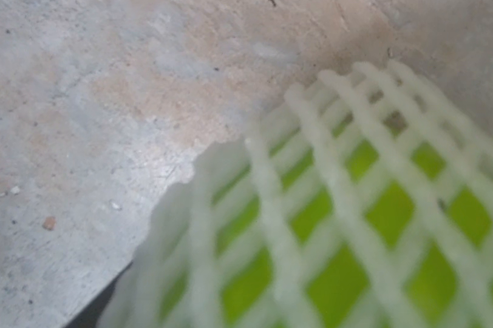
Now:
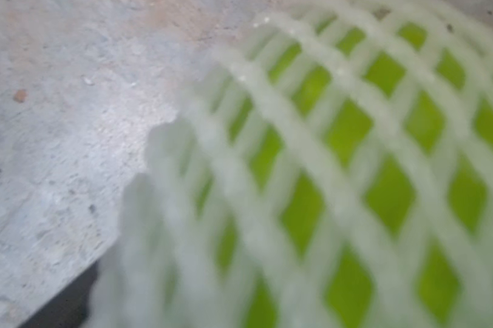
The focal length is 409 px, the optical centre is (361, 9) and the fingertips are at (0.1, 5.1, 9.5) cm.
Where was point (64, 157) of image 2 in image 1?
[94, 287]
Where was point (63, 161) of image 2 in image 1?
[93, 291]
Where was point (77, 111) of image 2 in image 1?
[106, 237]
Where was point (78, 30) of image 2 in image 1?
[104, 153]
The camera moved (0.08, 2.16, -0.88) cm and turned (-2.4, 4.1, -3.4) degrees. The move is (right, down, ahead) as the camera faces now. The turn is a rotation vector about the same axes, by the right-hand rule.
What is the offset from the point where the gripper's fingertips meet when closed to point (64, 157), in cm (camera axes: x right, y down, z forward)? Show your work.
In image 1: (94, 287)
Lens distortion: small
Corrected for the turn = (94, 287) rotated by (2.4, -4.1, 3.4) degrees = (42, 259)
Disparity in y = 259 - 157 = 102 px
Pixels from centre = 259 - 9 = 250 px
Depth = (focal length * move down - pixels from centre * move ahead) / disparity = (409 * 2.16 - 250 * (-0.88)) / 102 = (883.44 - (-220)) / 102 = 1103.44 / 102 = 10.8 cm
Right of the camera: about -7.9 cm
Down from the camera: about 3.6 cm
Offset = (right, down, depth) - fingertips = (-7.9, 3.6, 10.8) - (0.1, 5.1, 9.5) = (-8.0, -1.5, 1.3) cm
Would closing now pinch that exact spot? no
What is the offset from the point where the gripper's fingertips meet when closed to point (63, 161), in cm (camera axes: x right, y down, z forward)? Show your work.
In image 1: (93, 291)
Lens distortion: small
Corrected for the turn = (93, 291) rotated by (2.4, -4.1, 3.4) degrees = (41, 263)
Disparity in y = 263 - 161 = 102 px
Pixels from centre = 263 - 9 = 254 px
Depth = (focal length * move down - pixels from centre * move ahead) / disparity = (409 * 2.16 - 254 * (-0.88)) / 102 = (883.44 - (-223.52)) / 102 = 1106.96 / 102 = 10.9 cm
Right of the camera: about -7.9 cm
Down from the camera: about 3.8 cm
Offset = (right, down, depth) - fingertips = (-7.9, 3.8, 10.9) - (0.1, 5.1, 9.5) = (-8.0, -1.3, 1.4) cm
Would closing now pinch that exact spot? no
